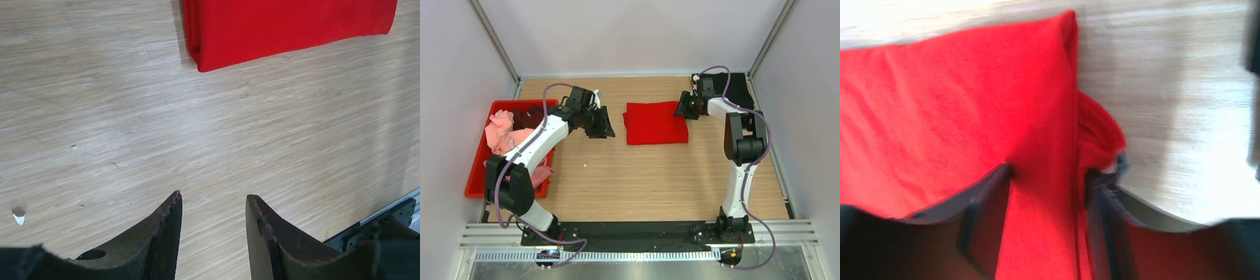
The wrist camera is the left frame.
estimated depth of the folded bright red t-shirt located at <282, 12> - 27.3 centimetres
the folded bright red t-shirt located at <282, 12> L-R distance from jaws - Right 6.1 centimetres
